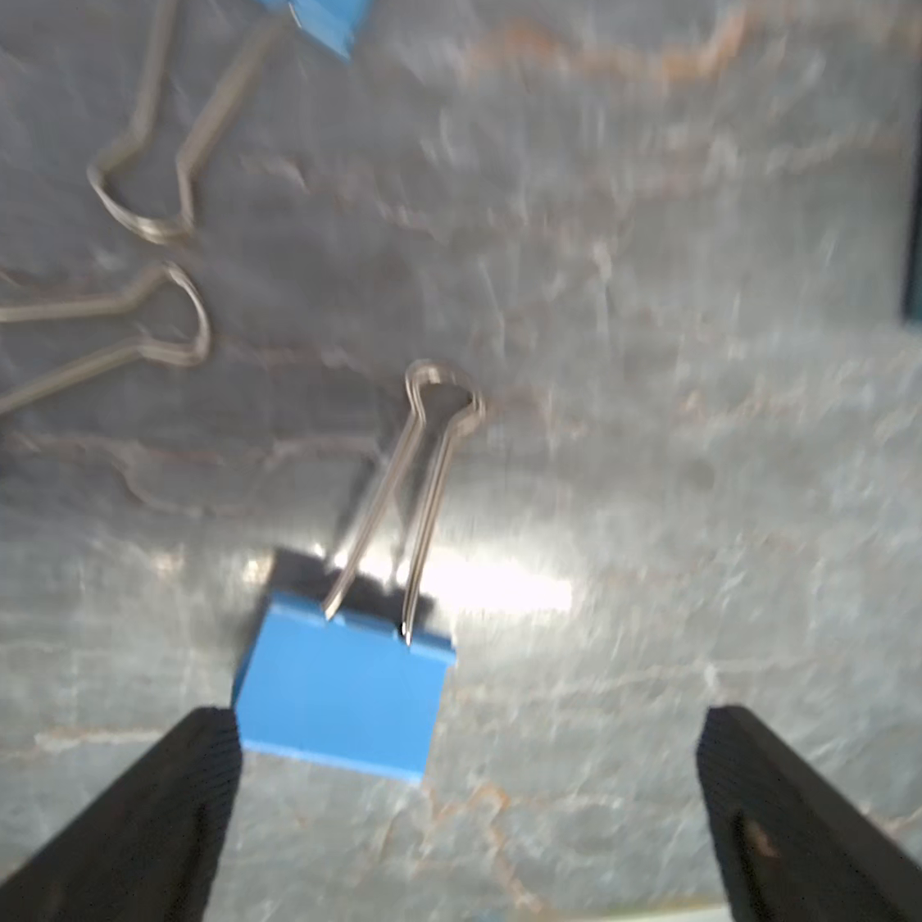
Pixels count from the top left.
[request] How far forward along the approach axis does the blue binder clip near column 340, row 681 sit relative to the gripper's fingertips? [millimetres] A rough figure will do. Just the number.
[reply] 34
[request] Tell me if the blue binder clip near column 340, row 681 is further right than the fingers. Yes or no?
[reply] no
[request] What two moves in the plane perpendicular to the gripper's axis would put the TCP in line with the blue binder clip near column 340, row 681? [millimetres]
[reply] 29 to the left / 28 down
